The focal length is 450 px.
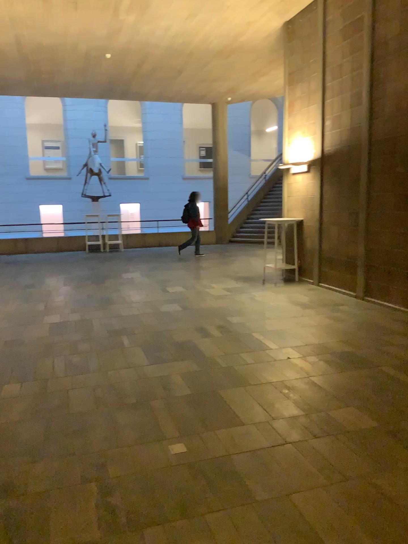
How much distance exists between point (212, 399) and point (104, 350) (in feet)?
5.19

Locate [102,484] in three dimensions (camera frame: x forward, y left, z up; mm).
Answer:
(2469, 554, -1198)

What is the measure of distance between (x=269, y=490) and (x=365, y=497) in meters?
0.49

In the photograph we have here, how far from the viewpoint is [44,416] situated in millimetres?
3254

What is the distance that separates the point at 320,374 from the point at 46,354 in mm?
2645

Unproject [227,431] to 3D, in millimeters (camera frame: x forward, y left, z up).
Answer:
(3002, -162, -1102)

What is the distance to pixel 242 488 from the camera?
240cm

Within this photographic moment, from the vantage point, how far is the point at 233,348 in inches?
183

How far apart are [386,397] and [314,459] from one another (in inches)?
42.3

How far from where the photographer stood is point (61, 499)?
2.35 metres

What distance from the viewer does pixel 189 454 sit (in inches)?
107

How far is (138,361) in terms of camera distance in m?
4.33

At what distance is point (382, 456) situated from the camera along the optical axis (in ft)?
8.71

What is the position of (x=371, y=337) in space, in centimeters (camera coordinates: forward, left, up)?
(482, -180, -77)

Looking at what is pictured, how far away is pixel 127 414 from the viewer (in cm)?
326

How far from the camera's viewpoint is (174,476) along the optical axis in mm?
2523
